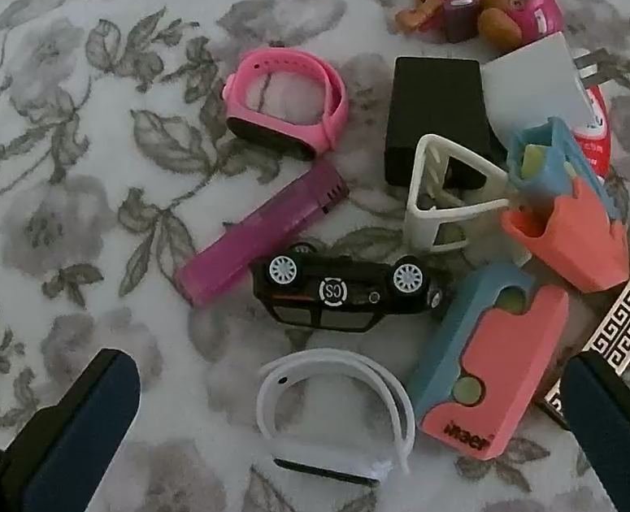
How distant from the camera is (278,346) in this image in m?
0.197

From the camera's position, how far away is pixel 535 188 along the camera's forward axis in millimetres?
143

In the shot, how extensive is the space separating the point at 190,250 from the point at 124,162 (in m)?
0.062

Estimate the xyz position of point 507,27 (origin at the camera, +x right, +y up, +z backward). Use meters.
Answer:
(0.085, 0.101, -0.193)

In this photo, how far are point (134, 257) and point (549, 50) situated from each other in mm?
201

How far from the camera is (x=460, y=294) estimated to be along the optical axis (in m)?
0.178

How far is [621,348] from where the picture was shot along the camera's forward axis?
160mm

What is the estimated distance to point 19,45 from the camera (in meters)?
0.280

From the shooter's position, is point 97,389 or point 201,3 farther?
point 201,3

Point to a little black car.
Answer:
(349, 292)

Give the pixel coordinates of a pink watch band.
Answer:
(288, 101)

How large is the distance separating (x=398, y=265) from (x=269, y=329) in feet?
0.208

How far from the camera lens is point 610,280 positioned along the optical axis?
16.2cm

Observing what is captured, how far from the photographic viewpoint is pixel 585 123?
0.175 m

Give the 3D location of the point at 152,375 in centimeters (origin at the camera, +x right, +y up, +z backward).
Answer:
(-6.9, -5.1, -20.1)

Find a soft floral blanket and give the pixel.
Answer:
(41, 109)

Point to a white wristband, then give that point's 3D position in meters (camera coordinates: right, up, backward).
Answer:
(333, 414), at (0.007, -0.061, -0.185)

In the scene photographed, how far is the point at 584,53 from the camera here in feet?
0.700

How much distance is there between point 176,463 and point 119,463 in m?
0.028

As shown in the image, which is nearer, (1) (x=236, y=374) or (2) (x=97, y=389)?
(2) (x=97, y=389)

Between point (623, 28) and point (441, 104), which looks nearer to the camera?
point (441, 104)
